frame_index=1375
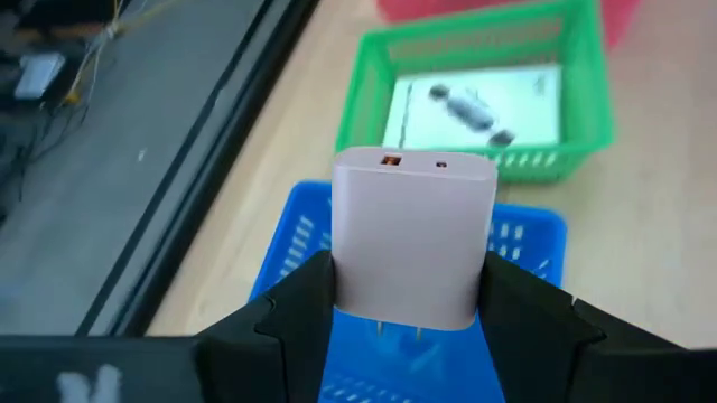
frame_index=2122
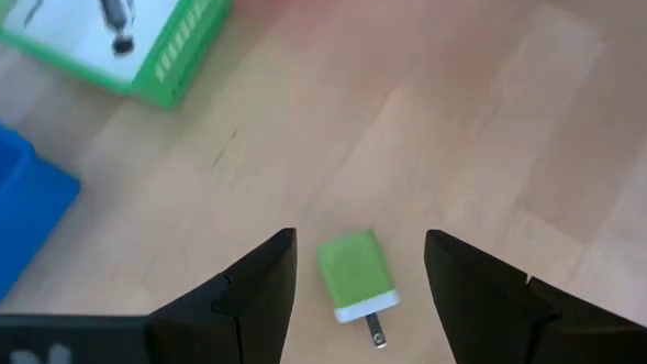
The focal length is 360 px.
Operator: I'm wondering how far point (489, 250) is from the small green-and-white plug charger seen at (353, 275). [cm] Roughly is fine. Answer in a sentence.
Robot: Measured in 3D, the distance from the small green-and-white plug charger seen at (353, 275) to point (489, 250) is 9 cm.
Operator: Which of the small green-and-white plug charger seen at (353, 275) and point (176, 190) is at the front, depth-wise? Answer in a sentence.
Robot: In this photo, of the small green-and-white plug charger seen at (353, 275) and point (176, 190), the one closer to the camera is the small green-and-white plug charger seen at (353, 275).
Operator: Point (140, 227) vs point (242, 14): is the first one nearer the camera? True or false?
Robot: True.
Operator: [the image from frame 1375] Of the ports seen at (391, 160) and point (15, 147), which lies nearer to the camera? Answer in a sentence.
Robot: Of the ports seen at (391, 160) and point (15, 147), the shallower in depth is the ports seen at (391, 160).
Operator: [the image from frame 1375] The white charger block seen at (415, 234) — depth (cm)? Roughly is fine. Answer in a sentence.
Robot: The z-distance from the camera to the white charger block seen at (415, 234) is 9 cm.
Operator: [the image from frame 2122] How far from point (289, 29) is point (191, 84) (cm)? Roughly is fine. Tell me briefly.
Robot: As the crow flies, point (191, 84) to point (289, 29) is 7 cm.
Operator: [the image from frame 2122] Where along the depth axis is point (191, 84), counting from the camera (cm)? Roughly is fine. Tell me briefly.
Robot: The picture puts point (191, 84) at a depth of 23 cm.
